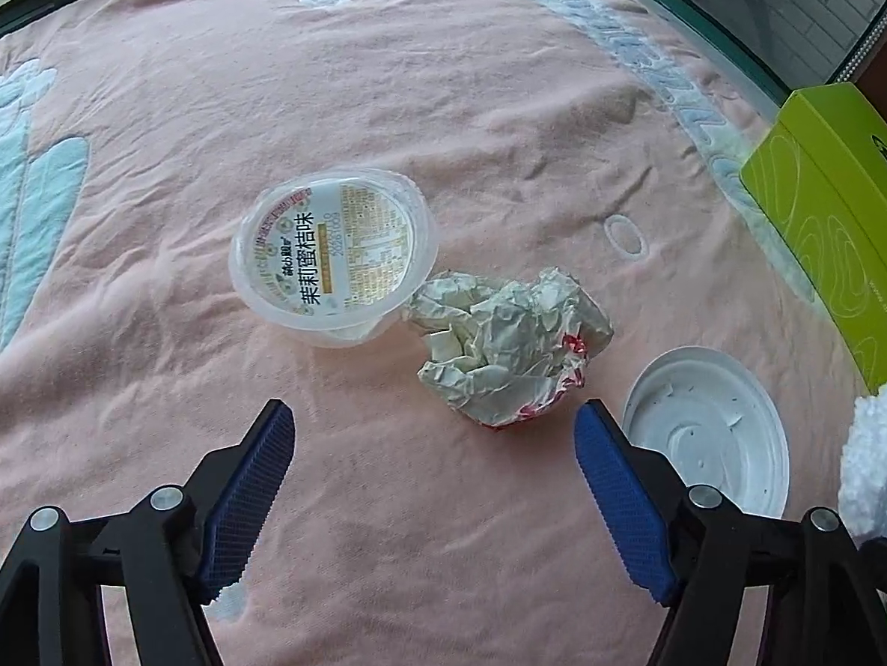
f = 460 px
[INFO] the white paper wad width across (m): 0.041
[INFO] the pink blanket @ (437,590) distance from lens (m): 0.127
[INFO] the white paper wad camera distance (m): 0.124
